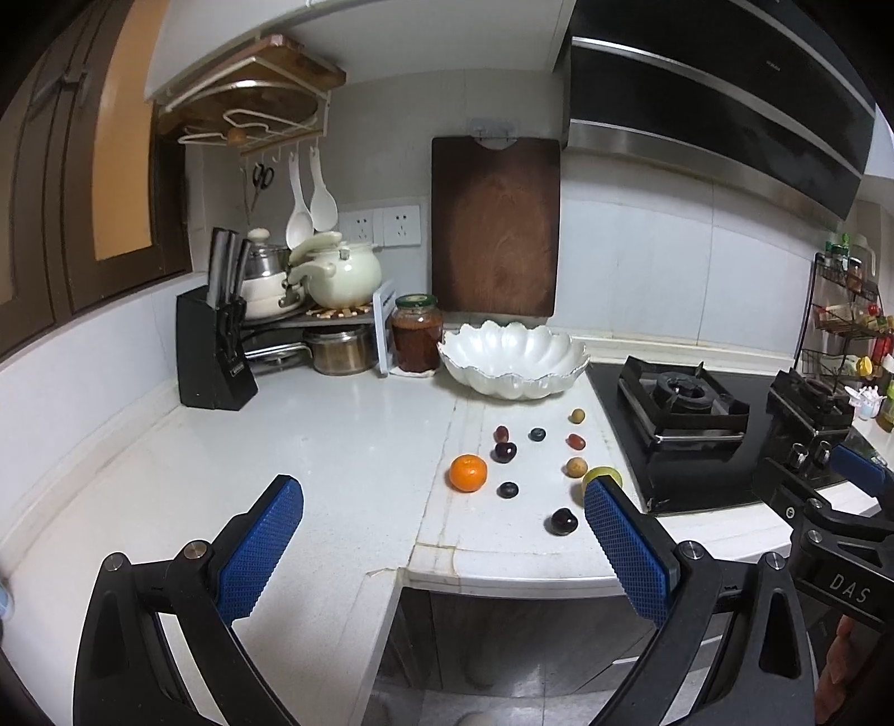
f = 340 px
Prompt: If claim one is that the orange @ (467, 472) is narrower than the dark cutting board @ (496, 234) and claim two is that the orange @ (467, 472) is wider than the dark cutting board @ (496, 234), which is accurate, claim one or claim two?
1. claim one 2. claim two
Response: 1. claim one

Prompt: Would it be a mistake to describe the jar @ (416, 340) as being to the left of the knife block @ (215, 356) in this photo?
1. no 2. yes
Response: 2. yes

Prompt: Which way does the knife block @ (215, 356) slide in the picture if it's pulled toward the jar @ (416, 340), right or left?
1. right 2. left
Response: 1. right

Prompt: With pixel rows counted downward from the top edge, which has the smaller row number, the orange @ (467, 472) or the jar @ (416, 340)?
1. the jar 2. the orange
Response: 1. the jar

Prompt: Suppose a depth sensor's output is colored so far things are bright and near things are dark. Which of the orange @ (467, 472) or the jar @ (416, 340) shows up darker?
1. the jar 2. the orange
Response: 2. the orange

